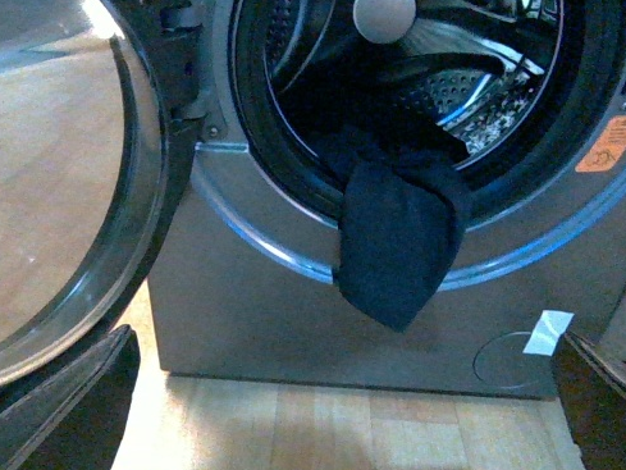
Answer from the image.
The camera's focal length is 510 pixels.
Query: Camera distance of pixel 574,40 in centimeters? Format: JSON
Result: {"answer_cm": 53.6}
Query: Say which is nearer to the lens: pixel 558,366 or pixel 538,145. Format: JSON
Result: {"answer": "pixel 558,366"}
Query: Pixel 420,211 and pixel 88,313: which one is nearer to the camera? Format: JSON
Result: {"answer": "pixel 88,313"}
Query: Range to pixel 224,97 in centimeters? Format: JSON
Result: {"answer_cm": 51.0}
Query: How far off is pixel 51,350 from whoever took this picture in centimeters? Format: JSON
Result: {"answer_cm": 45.8}
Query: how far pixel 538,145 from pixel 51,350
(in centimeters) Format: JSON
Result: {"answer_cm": 55.6}
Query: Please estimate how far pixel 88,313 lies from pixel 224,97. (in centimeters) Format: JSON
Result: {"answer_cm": 24.4}
